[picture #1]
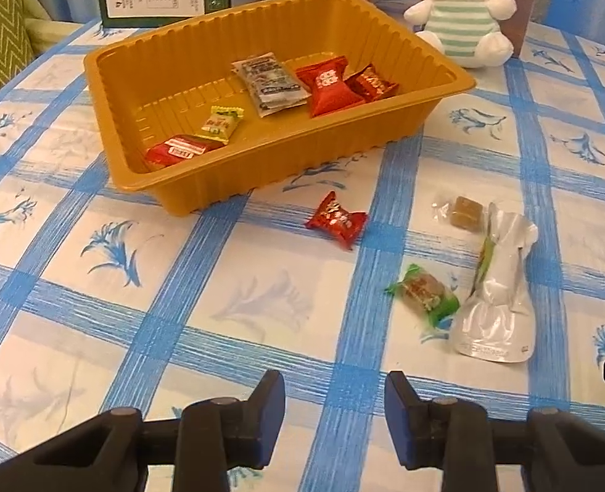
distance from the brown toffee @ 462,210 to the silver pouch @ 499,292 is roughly 0.078 m
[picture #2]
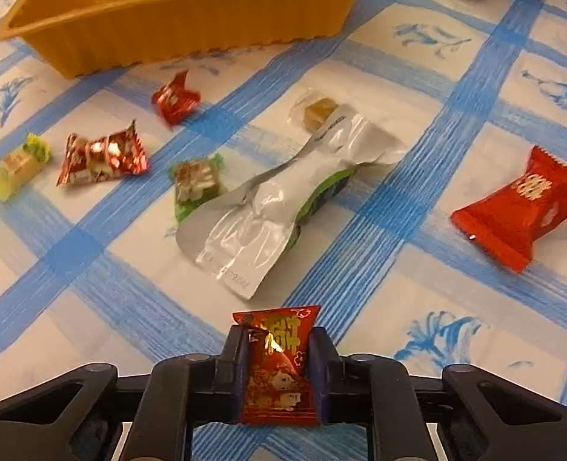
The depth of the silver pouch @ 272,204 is 0.198 m.
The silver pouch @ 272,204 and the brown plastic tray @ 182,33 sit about 0.167 m from each other.
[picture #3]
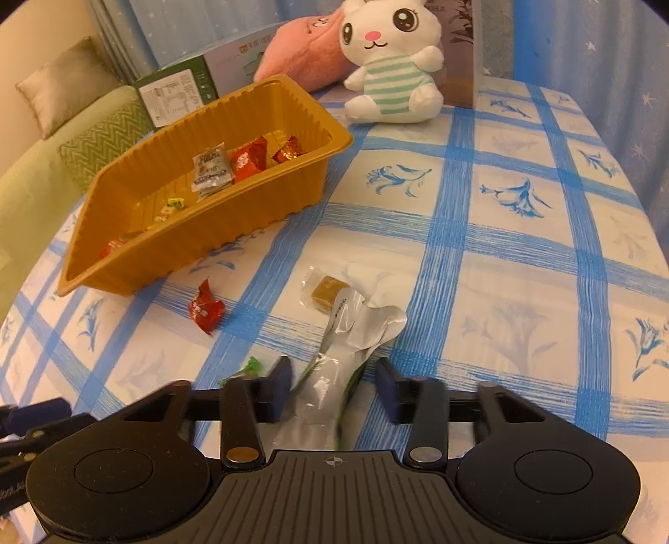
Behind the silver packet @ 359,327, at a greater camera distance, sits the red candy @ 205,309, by 0.035 m.
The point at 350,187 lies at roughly 0.269 m from the camera.
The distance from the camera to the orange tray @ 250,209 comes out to 0.229 m.
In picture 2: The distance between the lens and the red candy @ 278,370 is 0.132 m.
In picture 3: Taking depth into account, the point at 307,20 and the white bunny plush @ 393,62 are 0.230 m apart.
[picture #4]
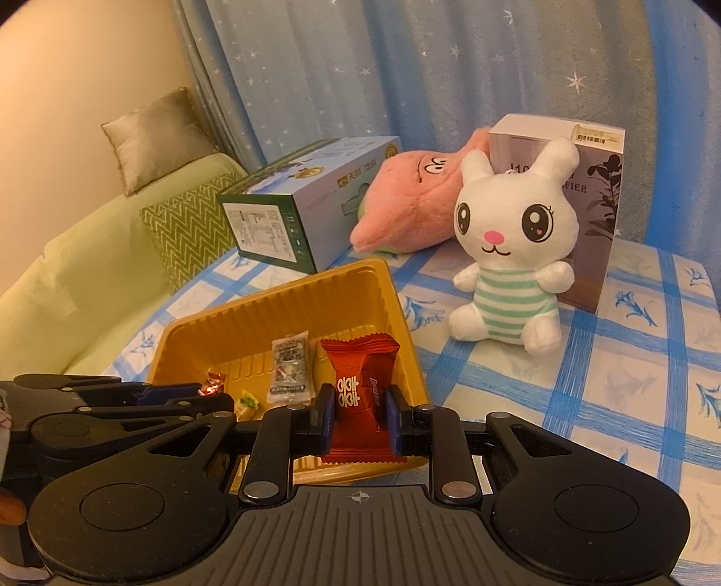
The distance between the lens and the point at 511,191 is 0.243 m.
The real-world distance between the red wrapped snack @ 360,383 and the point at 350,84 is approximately 0.727 m.
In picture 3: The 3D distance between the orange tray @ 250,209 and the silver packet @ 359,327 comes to 0.127 m.
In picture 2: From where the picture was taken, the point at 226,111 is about 0.270 m away.
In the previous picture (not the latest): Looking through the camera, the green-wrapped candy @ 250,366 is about 0.190 m away.
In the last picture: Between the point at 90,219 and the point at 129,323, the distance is 0.473 m.
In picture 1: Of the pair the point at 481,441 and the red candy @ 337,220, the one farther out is the red candy @ 337,220.
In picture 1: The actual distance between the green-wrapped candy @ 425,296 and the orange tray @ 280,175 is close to 0.143 m.
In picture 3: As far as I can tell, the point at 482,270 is 0.199 m from the camera.
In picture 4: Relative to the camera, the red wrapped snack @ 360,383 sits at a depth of 0.135 m.
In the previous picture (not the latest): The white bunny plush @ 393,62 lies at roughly 0.261 m from the camera.
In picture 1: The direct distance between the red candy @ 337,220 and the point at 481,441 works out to 0.229 m.
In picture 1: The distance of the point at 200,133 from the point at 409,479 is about 0.301 m.
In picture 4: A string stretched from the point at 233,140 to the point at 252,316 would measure 1.237 m.
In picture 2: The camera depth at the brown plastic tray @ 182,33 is 0.287 m.
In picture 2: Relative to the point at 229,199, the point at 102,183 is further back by 0.037 m.
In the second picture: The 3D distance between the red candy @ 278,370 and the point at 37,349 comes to 0.120 m.
